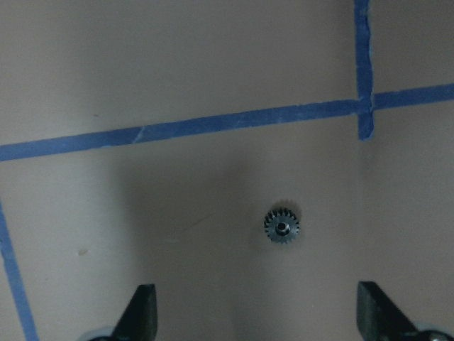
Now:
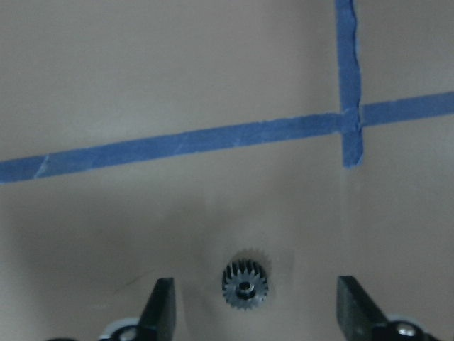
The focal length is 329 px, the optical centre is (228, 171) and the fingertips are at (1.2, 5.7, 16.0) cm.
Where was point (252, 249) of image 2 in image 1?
[287, 200]
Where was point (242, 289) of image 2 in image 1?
[279, 229]
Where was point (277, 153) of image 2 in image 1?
[308, 129]
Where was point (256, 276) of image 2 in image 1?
[290, 218]
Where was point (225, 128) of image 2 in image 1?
[272, 109]
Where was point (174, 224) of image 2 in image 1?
[230, 179]
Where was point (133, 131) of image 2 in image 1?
[205, 110]
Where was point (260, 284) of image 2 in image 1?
[293, 224]
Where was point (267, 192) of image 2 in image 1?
[300, 157]
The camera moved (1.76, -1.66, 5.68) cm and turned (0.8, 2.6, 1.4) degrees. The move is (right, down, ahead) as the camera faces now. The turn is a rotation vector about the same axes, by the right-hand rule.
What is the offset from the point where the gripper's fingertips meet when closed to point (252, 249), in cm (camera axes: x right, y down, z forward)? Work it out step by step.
Same point in image 1: (287, 200)
Lens distortion: small
Corrected for the turn = (287, 200) rotated by (-0.8, -2.6, -1.4) degrees = (273, 203)
Shift in y = 203 - 249 = -46 px
Pixels from centre = 203 - 171 = 32 px
Depth = (focal length * move down - pixels from centre * move ahead) / shift = (329 * (-1.66) - 32 * 5.68) / (-46) = (-546.14 - 181.76) / (-46) = -727.9 / (-46) = 15.8 cm
Right of the camera = (x - centre x) * depth / focal length = (252 - 228) * 15.8 / 329 = 1.2 cm
Down from the camera = (y - centre y) * depth / focal length = (249 - 171) * 15.8 / 329 = 3.7 cm
Offset = (right, down, depth) - fingertips = (1.2, 3.7, 15.8) - (1.2, 5.7, 16.0) = (0.0, -2.0, -0.2) cm
Between the fingers? no
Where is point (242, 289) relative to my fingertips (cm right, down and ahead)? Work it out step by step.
Same point in image 1: (279, 229)
Lens distortion: small
Corrected for the turn = (279, 229) rotated by (-0.8, -2.6, -1.4) degrees = (265, 232)
Shift in y = 232 - 289 = -57 px
Pixels from centre = 232 - 171 = 61 px
Depth = (focal length * move down - pixels from centre * move ahead) / shift = (329 * (-1.66) - 61 * 5.68) / (-57) = (-546.14 - 346.48) / (-57) = -892.62 / (-57) = 15.7 cm
Right of the camera = (x - centre x) * depth / focal length = (242 - 228) * 15.7 / 329 = 0.7 cm
Down from the camera = (y - centre y) * depth / focal length = (289 - 171) * 15.7 / 329 = 5.6 cm
Offset = (right, down, depth) - fingertips = (0.7, 5.6, 15.7) - (1.2, 5.7, 16.0) = (-0.5, -0.1, -0.3) cm
Between the fingers? yes
